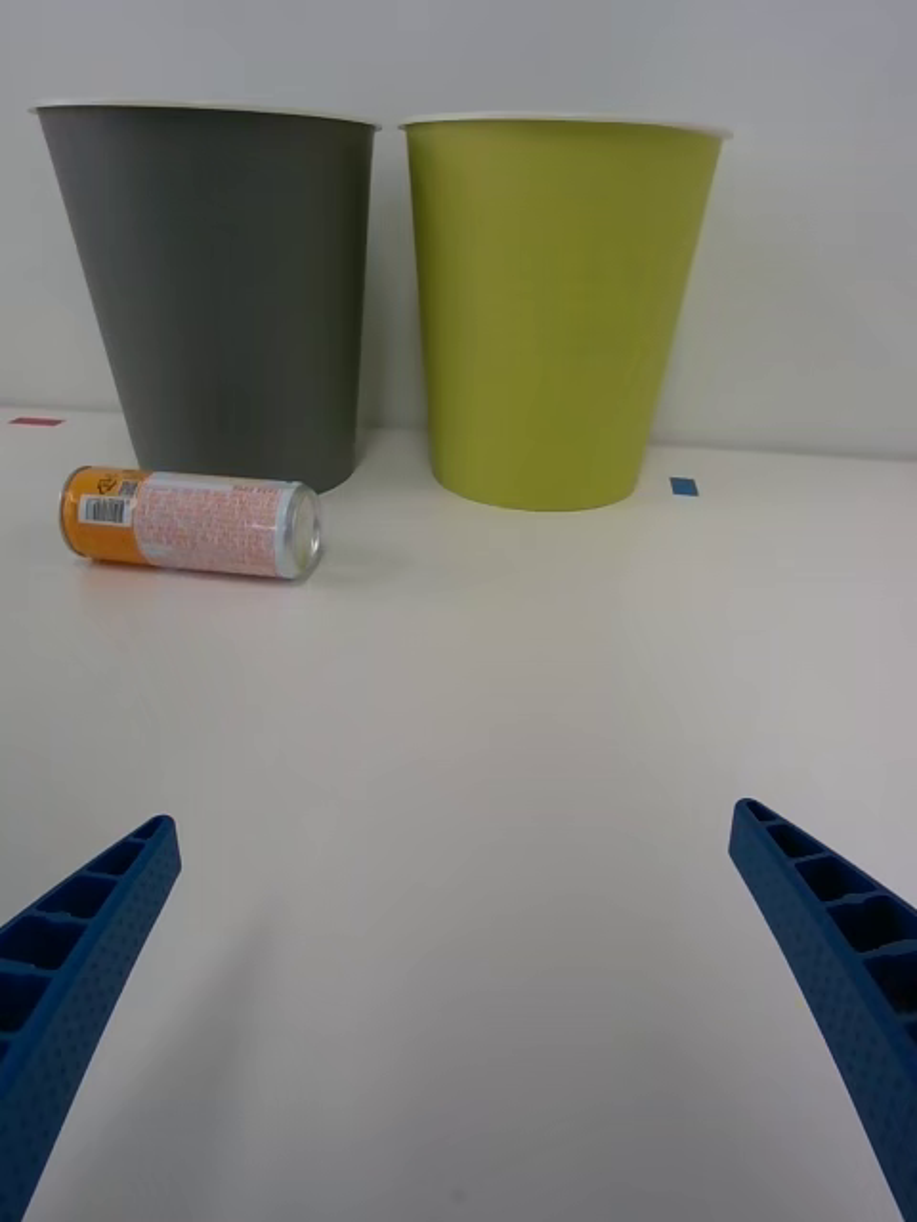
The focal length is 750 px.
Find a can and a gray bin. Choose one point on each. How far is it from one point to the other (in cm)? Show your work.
Can: at (161, 520), depth ≈ 39.5 cm
Gray bin: at (228, 291), depth ≈ 43.4 cm
Offset across the image ≈ 14.1 cm
Depth offset = 43.4 - 39.5 = 3.9 cm
Straight-line distance = √(offset across the image² + depth offset²) = √(14.1² + 3.9²) = 14.6 cm
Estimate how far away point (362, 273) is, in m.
0.506
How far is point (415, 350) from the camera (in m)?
0.641
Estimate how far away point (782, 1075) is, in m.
0.192
